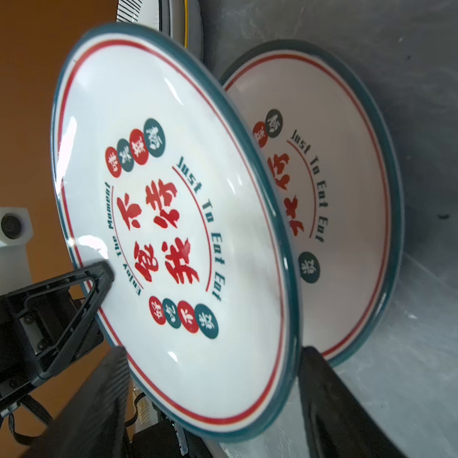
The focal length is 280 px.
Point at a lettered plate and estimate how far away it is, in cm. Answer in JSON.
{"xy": [169, 205], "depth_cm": 14.2}
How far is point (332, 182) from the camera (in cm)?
16.4
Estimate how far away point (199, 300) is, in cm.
14.1
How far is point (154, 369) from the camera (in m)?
0.182
